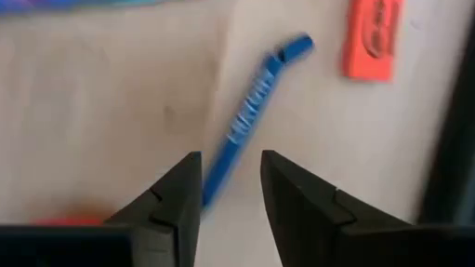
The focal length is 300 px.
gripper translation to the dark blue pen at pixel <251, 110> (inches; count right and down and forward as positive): (0.4, -0.5, 0.9)
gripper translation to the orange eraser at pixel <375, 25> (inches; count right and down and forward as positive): (2.5, -1.8, 1.4)
